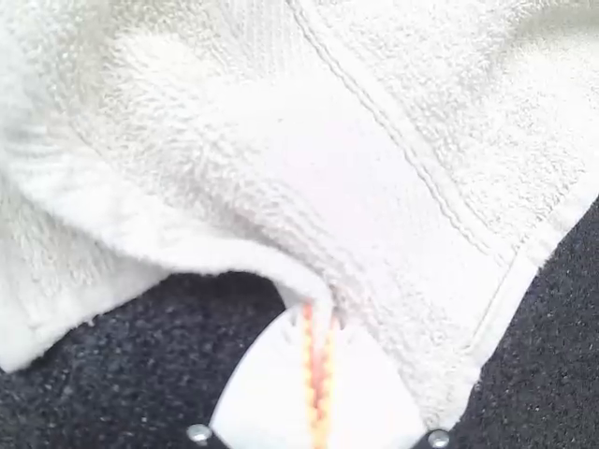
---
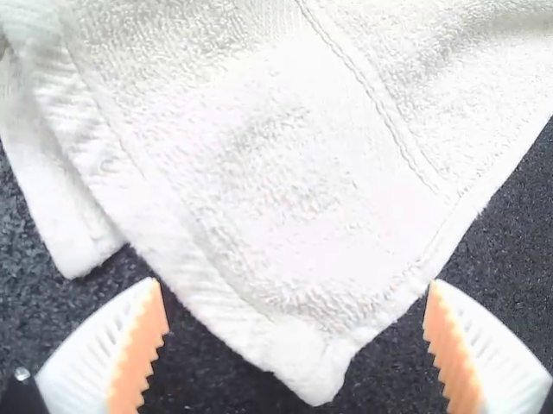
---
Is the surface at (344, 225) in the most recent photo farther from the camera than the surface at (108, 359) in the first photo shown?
Yes
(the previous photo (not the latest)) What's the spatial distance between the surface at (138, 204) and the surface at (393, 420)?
7.0 centimeters
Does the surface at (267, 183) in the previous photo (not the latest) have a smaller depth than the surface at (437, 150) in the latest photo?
Yes
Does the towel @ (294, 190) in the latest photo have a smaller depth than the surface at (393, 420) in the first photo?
No
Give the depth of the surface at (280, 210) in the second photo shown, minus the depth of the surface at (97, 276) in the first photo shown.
3.4 centimeters
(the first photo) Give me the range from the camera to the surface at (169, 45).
10.6 centimeters
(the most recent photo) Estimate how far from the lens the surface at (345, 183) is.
14.1 centimeters
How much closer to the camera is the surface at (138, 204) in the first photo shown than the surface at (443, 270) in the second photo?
4.8 centimeters
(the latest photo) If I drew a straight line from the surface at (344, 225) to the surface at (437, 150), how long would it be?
4.6 centimeters
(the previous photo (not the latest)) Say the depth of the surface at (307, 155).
11.8 centimeters
